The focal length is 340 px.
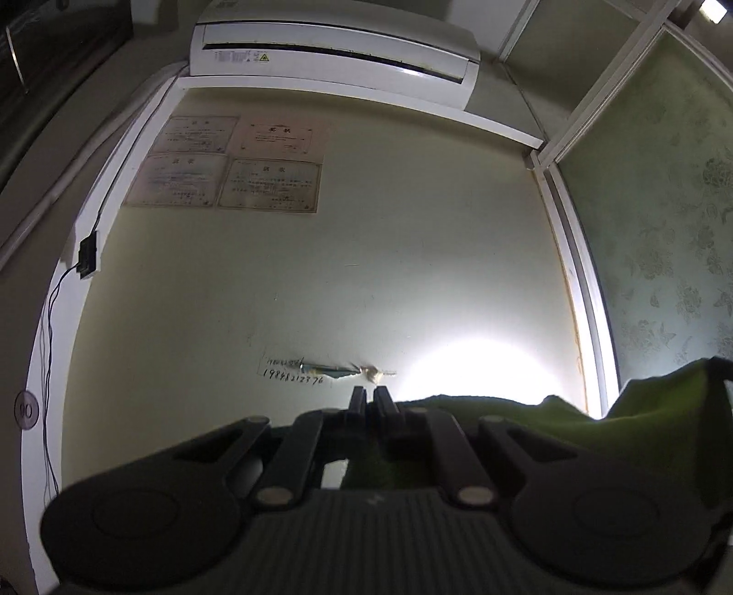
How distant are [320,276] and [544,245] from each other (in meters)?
0.665

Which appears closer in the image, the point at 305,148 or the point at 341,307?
the point at 341,307

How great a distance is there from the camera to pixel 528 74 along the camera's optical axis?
1.129 meters

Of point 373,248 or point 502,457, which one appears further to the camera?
point 373,248

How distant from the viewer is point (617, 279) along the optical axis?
79.2 centimetres

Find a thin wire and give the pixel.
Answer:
(51,366)

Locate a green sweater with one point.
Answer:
(651, 421)

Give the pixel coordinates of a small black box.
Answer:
(88, 254)

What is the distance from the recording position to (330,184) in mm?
804

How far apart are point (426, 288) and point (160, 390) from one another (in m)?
0.620

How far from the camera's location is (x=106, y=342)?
58.2cm

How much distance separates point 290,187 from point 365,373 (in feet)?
1.570

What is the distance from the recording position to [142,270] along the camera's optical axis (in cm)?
64.2

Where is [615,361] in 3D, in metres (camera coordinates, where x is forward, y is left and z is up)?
(0.791, -0.706, -0.138)

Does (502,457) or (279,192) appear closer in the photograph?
(502,457)

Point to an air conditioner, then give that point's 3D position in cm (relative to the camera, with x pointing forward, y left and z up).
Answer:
(335, 60), at (75.9, 10.3, 71.5)

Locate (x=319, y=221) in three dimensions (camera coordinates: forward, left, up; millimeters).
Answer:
(762, 121, 214)

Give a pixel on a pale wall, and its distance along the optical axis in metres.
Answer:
(367,256), 0.757 metres

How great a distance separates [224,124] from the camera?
807mm

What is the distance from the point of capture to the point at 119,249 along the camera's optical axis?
64.2cm

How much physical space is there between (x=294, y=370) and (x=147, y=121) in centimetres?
81.9

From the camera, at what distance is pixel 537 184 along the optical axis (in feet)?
3.282
